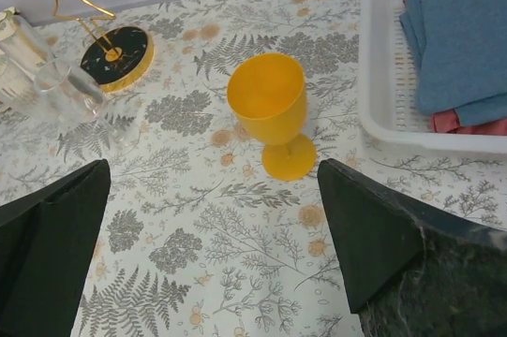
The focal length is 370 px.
With pixel x growing to the right, is the yellow disc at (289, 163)'s x-coordinate larger or smaller than the gripper's in the camera image?
Answer:
larger
Turned upside down, would this picture show the yellow goblet on the gripper's right?
Answer:
no
Seen from the camera, would moving leftward make the gripper's sideways miss of the yellow disc worse?
Answer:
yes
